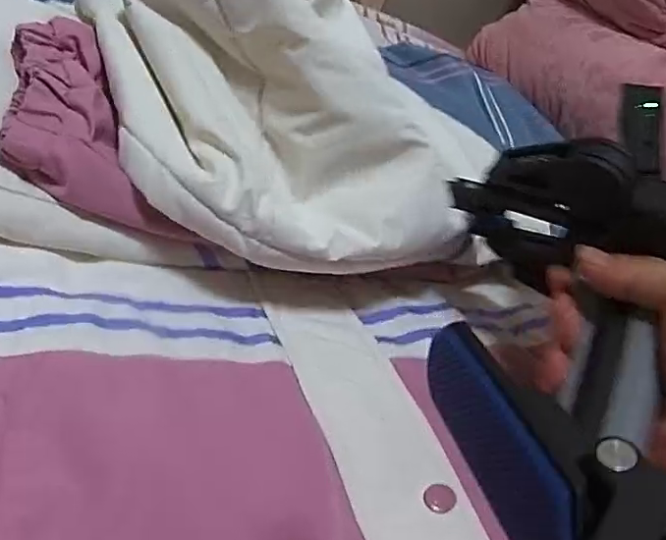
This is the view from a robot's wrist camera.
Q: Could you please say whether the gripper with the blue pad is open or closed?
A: It looks open
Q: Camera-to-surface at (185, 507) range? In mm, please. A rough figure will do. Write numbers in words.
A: One hundred ninety-four millimetres.
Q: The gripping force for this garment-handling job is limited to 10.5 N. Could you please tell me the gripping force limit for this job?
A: The gripping force limit is 10.5 N.
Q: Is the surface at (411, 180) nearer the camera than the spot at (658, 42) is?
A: Yes.
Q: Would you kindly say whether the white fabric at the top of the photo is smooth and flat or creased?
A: The white fabric is creased and bunched up.
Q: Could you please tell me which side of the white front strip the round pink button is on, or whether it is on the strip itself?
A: On the strip itself
